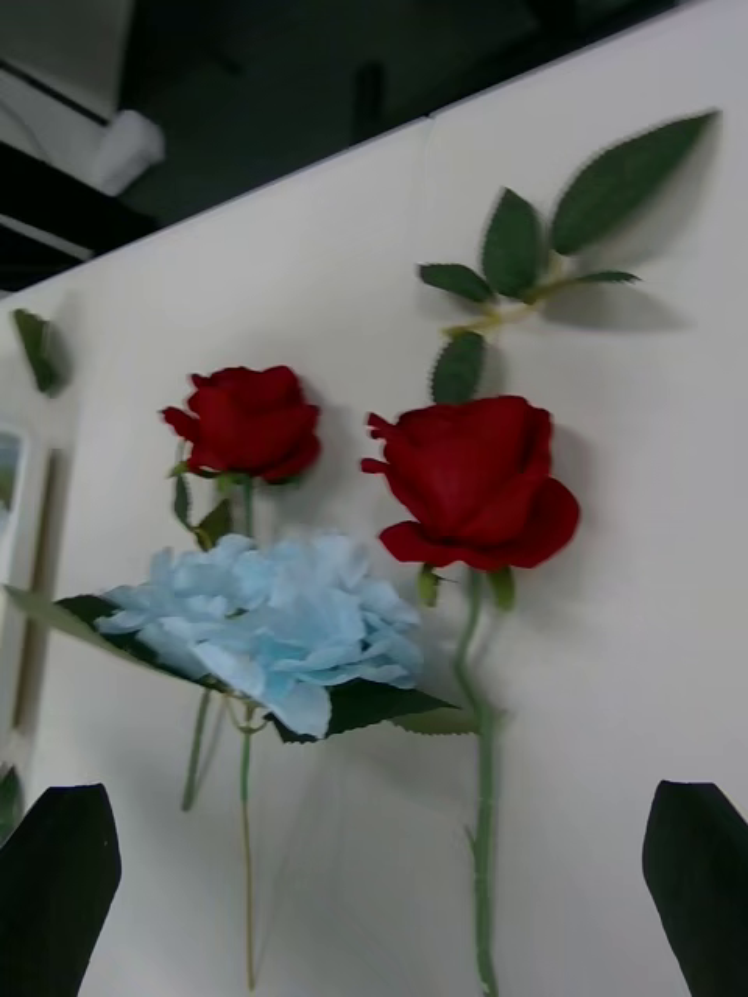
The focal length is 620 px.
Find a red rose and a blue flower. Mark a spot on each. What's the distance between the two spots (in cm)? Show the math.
Red rose: pixel (483, 483), depth ~ 23.8 cm
Blue flower: pixel (281, 628), depth ~ 26.1 cm
Offset across the image ~ 10.2 cm
Depth offset = 26.1 - 23.8 = 2.3 cm
Straight-line distance = sqrt(offset across the image**2 + depth offset**2) = sqrt(10.2**2 + 2.3**2) = 10.5 cm
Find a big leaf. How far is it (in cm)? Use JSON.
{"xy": [611, 189], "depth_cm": 25.2}
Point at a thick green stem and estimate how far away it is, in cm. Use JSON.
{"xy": [482, 846], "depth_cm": 27.5}
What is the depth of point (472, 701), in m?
0.28
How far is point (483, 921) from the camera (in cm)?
27.2
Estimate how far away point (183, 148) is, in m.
2.02
